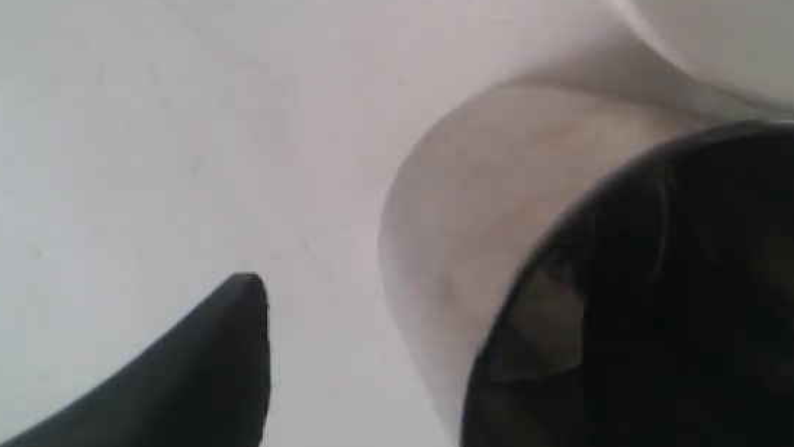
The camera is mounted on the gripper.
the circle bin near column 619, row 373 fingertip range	3.2 centimetres
